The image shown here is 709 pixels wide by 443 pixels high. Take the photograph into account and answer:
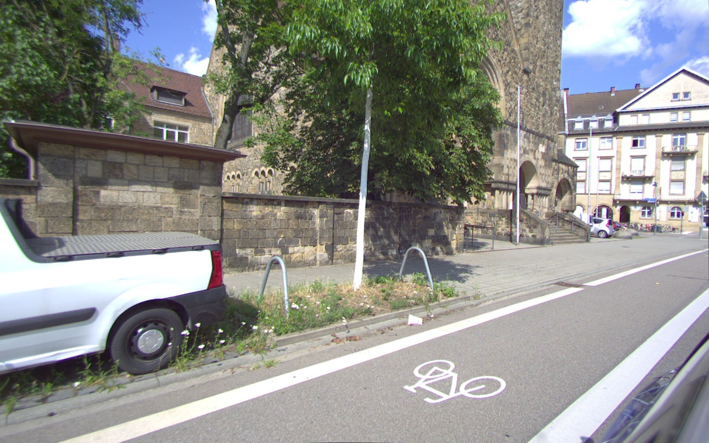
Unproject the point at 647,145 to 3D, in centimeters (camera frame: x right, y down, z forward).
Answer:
(4669, -1081, 5743)

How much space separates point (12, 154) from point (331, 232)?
7011 mm

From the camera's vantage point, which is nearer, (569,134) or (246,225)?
(246,225)

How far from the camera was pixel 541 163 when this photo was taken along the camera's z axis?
80.4 ft

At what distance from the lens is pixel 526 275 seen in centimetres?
935

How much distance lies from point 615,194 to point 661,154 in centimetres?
831

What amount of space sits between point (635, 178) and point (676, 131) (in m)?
8.36

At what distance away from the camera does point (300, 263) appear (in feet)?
30.4

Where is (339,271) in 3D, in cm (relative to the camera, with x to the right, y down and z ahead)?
(-25, 125, 871)

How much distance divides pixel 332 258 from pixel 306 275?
179 centimetres

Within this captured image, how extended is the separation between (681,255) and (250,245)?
18567 mm

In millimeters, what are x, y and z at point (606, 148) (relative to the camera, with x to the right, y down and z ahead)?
(41828, -10731, 59844)

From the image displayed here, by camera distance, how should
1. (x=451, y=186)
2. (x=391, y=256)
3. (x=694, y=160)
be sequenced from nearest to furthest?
(x=391, y=256)
(x=451, y=186)
(x=694, y=160)

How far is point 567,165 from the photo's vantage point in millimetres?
36503

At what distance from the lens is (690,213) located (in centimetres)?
5522

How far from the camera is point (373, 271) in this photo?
29.3 feet

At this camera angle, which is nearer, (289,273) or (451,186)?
(289,273)

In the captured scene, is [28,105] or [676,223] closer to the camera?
[28,105]

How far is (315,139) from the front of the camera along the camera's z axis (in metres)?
12.4

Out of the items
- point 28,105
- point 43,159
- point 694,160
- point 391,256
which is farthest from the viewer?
point 694,160

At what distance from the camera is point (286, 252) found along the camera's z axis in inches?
352

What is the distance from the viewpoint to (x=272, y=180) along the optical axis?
24.4 m

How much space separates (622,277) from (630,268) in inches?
96.3
